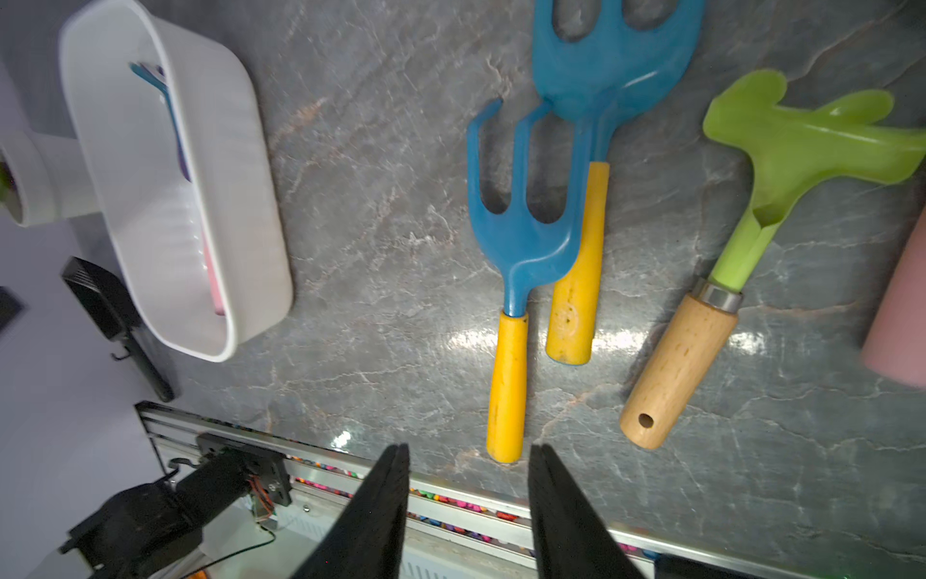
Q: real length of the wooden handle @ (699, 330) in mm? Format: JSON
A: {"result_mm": 77}
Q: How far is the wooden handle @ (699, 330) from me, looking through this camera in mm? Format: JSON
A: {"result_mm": 152}
